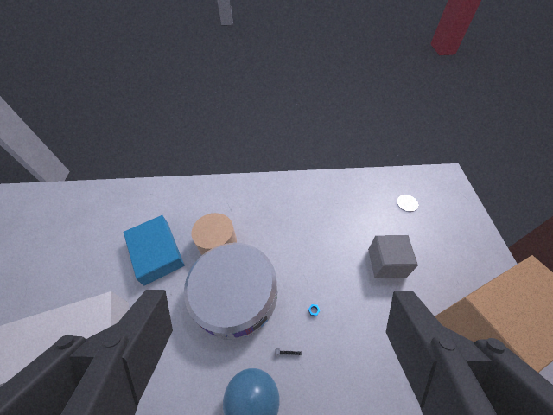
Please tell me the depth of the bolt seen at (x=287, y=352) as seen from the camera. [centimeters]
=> ~24.2 centimeters
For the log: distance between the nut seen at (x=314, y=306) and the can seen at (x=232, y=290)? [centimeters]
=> ~8.1 centimeters
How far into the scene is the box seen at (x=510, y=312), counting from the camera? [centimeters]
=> ~19.5 centimeters
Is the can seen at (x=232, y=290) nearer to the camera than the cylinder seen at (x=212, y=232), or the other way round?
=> the can
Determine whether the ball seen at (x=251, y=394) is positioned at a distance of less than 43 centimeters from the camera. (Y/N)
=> Y
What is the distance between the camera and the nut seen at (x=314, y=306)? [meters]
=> ~0.266 meters
